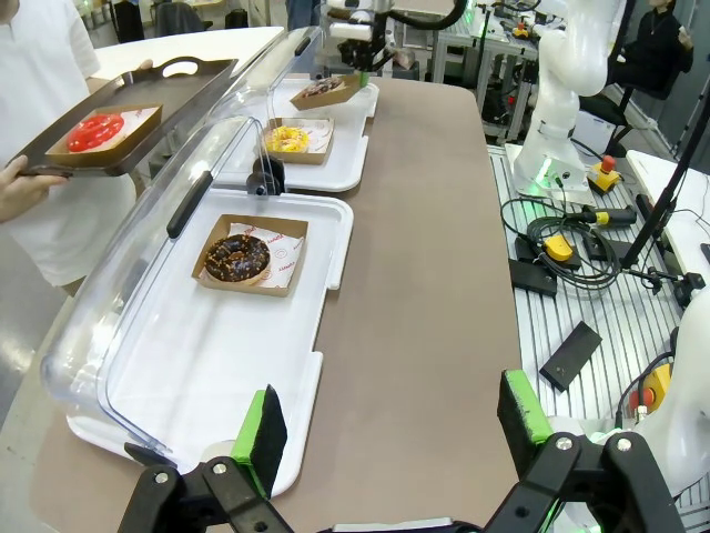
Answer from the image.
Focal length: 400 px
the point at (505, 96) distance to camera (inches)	98.6
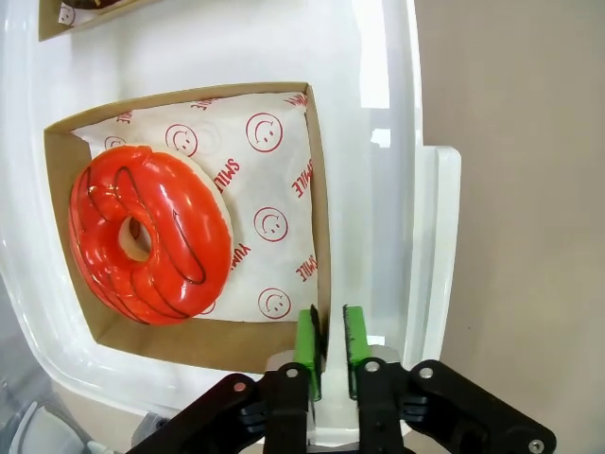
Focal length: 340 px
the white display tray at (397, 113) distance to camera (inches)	5.5
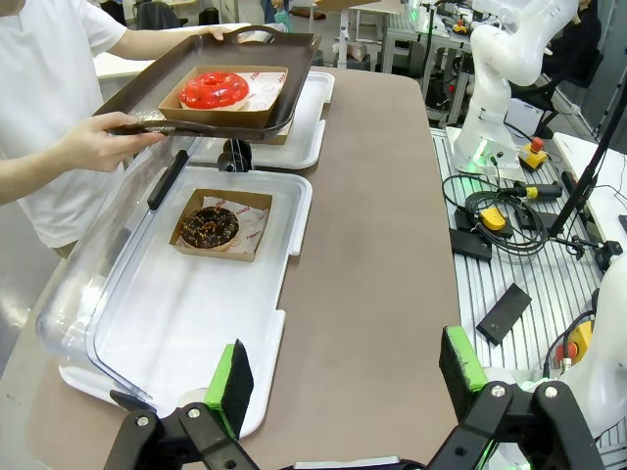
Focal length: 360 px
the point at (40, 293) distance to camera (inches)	59.3
